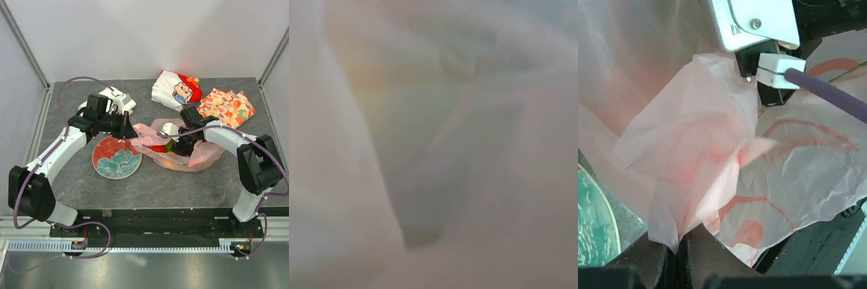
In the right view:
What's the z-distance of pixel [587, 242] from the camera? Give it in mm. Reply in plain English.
From where the picture was taken, pixel [587, 242] is about 276 mm away.
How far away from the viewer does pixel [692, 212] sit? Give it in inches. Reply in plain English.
Pixel [692, 212] sits 4.0 in from the camera.
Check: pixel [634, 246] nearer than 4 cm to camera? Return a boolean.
false
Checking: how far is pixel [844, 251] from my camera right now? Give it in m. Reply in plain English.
The camera is separated from pixel [844, 251] by 0.543 m.
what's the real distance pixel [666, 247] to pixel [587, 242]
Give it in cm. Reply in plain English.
A string stretched from pixel [666, 247] to pixel [587, 242] would measure 21.8 cm.
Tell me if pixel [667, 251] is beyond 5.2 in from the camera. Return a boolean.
false
